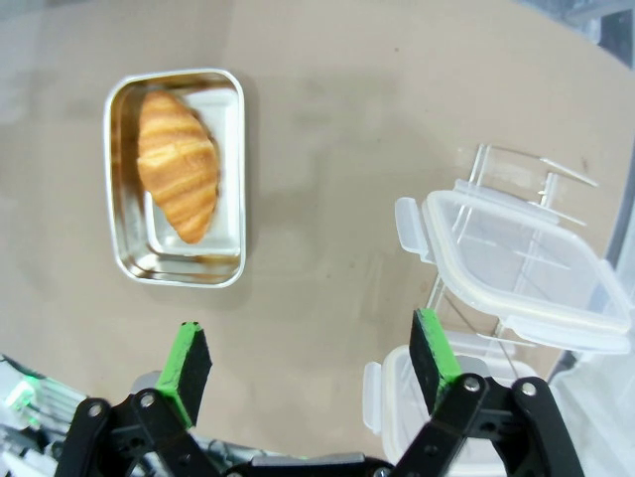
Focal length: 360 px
Input: quick check: pixel <172, 397> or pixel <159, 270> closer to cam?
Output: pixel <172, 397>
Input: quick check: pixel <456, 330> or pixel <368, 45> closer to cam?
Output: pixel <368, 45>
Input: Any idea how far pixel <456, 330> is from pixel <159, 270> in cm? Roughly is fine. Don't use digits.
Output: thirty-three centimetres
